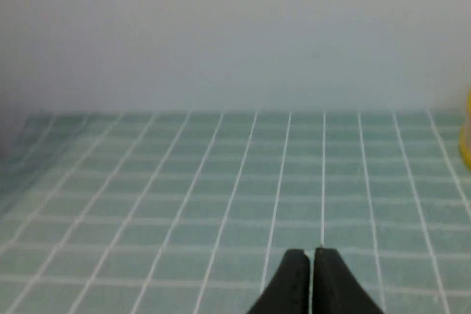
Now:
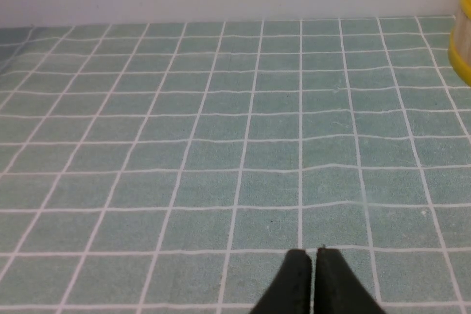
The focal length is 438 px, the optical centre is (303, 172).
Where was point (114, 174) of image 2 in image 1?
[156, 253]
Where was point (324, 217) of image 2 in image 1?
hidden
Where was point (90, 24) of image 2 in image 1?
[137, 111]
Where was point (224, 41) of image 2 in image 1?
[255, 130]
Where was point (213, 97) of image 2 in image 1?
[245, 182]
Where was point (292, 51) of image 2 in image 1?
[316, 140]
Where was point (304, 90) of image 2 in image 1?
[326, 178]
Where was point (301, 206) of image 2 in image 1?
hidden
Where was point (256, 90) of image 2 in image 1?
[284, 177]
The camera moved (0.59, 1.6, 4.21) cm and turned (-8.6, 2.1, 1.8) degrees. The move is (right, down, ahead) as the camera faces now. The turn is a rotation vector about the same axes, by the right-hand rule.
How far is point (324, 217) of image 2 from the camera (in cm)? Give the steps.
Match in image 1: hidden, so can't triangulate
Depth ≈ 31.0 cm
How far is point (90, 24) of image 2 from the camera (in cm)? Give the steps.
Match in image 1: (137, 111)
Lens distortion: small
Corrected for the turn = (137, 111) rotated by (8.6, -2.1, -1.8) degrees = (110, 46)
Disparity in y = 46 − 24 = 22 px
Pixels from centre = 46 − 172 = -126 px
Depth = (focal length × move down − pixels from centre × move ahead) / disparity = (438 × 1.6 − (-126) × 4.21) / 22 = (700.8 − (-530.46)) / 22 = 1231.26 / 22 = 56.0 cm
